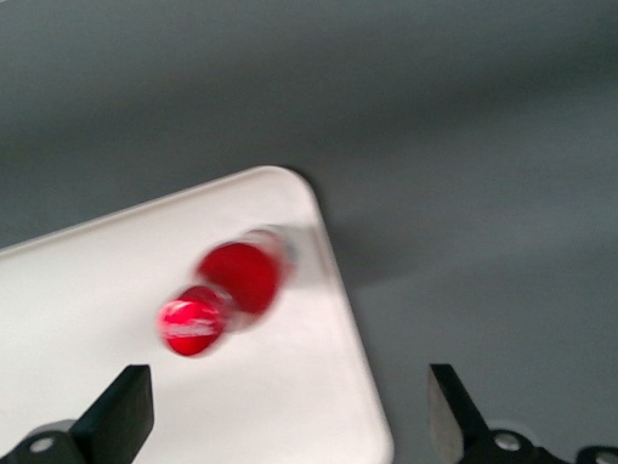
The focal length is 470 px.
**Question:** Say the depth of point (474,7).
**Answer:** approximately 0.342 m

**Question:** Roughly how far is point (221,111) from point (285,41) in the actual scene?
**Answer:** approximately 0.072 m

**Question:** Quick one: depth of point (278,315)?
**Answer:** approximately 0.369 m

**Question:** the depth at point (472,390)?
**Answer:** approximately 0.371 m

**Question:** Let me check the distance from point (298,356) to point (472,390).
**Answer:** approximately 0.140 m

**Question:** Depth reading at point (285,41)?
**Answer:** approximately 0.350 m

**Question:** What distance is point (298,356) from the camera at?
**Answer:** approximately 0.371 m

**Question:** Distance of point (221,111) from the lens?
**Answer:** approximately 0.357 m

